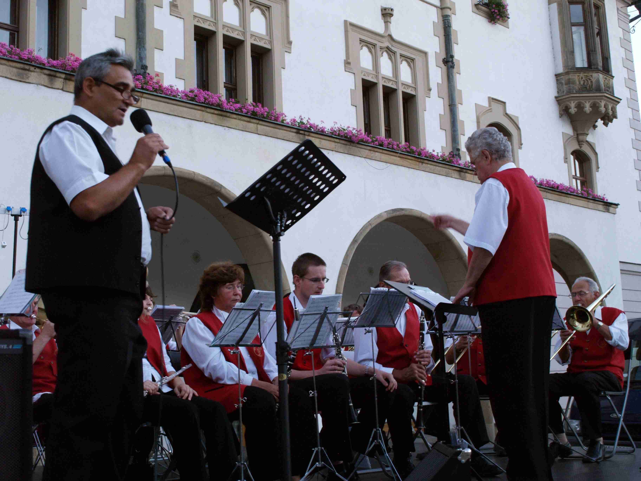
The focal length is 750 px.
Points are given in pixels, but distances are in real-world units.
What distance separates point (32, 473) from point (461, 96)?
12919 mm

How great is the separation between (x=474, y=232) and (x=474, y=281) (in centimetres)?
25

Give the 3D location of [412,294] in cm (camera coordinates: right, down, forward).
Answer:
(59, 34, 477)

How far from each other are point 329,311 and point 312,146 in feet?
5.03

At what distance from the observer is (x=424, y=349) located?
6129 mm

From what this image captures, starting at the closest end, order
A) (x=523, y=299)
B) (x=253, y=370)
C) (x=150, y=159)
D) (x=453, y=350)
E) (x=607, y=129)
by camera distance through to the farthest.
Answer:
(x=150, y=159), (x=523, y=299), (x=253, y=370), (x=453, y=350), (x=607, y=129)

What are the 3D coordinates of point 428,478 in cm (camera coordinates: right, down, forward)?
(55, 121, 381)

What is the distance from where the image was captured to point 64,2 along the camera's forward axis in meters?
9.35

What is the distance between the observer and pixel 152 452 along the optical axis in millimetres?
6055

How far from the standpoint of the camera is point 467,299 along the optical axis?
6492mm

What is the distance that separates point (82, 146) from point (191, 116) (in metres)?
7.36

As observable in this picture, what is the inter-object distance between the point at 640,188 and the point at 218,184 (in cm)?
1242

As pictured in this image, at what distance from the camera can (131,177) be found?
8.30 ft

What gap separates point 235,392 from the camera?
503 centimetres

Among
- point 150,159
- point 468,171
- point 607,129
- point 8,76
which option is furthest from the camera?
point 607,129

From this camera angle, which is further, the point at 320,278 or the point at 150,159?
the point at 320,278

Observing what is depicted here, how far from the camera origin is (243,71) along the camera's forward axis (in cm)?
1129

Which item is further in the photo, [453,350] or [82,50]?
[82,50]

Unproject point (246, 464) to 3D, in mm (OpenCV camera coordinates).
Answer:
(-486, 1480, 4953)

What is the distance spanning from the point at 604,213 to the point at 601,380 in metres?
10.6

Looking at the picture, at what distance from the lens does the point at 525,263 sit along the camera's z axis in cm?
381

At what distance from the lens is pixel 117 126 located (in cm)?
828

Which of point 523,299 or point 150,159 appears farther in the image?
point 523,299
